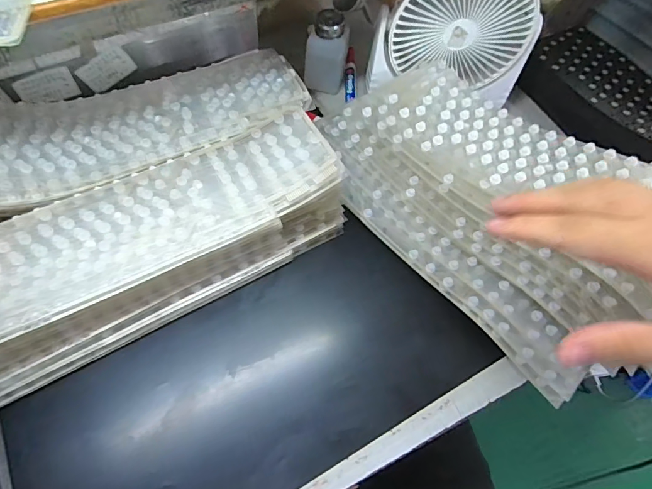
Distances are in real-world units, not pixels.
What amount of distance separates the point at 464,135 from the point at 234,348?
33.8 cm

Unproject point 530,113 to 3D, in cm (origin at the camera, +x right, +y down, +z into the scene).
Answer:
(31.4, -20.2, 64.3)

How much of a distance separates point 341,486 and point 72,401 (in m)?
0.266

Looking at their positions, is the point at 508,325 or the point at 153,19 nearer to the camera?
the point at 153,19

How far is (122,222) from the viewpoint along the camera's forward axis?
1.214ft

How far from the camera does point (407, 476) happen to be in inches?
22.78

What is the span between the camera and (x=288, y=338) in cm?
42.3

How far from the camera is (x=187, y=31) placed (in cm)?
48.3

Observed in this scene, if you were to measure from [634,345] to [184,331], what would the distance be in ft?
1.180

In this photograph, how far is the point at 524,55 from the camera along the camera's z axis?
523mm

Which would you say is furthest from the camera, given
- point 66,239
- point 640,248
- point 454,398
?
point 454,398

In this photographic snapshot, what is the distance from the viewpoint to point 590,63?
1.988 ft

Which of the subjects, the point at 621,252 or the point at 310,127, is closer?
the point at 621,252

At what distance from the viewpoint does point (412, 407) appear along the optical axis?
408 millimetres

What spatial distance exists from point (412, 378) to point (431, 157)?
236mm

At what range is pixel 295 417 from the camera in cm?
38.1

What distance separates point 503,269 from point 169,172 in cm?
36.5

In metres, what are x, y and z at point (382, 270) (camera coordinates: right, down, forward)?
(0.064, 0.030, 0.472)

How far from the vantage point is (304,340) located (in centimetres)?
42.3

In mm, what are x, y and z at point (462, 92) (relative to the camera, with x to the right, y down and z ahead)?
(161, -180, 489)

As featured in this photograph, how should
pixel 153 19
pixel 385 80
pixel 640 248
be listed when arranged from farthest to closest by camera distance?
pixel 385 80, pixel 153 19, pixel 640 248

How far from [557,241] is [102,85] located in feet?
1.648

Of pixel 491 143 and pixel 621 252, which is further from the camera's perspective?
pixel 491 143
